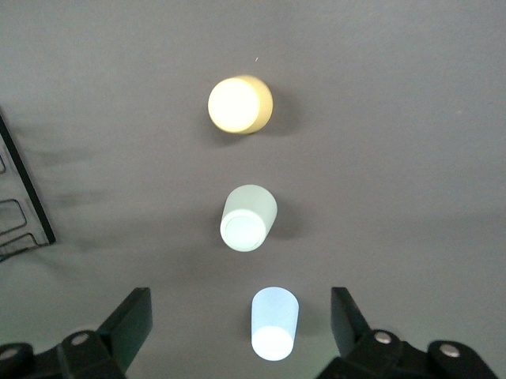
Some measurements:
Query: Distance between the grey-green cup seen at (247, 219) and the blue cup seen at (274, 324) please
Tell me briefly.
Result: Straight line: 16.2 cm.
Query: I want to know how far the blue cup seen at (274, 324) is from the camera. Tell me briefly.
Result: Around 41.8 cm.
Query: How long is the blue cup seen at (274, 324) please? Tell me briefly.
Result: Estimated 10.7 cm.
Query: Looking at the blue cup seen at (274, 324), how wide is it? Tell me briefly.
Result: Somewhere near 6.7 cm.
